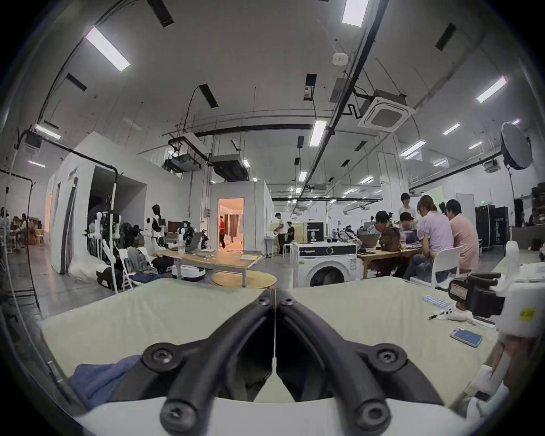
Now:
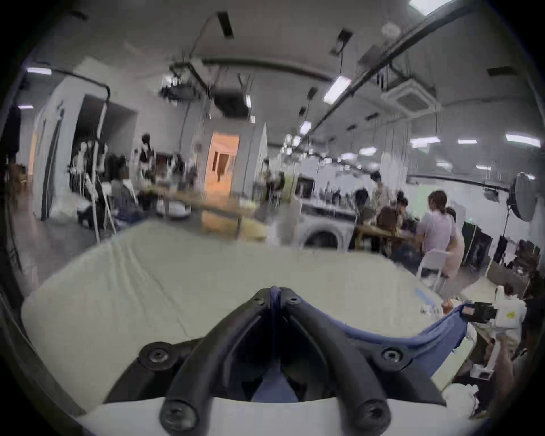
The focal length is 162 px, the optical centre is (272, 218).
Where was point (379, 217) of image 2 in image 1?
[381, 239]
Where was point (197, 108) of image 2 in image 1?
[200, 176]
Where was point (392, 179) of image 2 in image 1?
[396, 198]
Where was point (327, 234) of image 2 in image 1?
[333, 271]
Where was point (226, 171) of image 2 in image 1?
[238, 231]
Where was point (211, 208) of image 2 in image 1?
[218, 265]
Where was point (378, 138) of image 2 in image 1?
[372, 164]
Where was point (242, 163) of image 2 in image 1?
[251, 220]
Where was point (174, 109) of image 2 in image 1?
[180, 180]
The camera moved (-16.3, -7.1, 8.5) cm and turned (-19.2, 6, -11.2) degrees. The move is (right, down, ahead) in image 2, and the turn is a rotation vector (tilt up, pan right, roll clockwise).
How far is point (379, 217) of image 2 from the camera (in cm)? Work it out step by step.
Same point in image 1: (381, 239)
Lens distortion: too large to triangulate
Depth ~ 155.2 cm
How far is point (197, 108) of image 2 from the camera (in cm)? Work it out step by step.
Same point in image 1: (200, 176)
Lens distortion: too large to triangulate
Depth ~ 453.2 cm
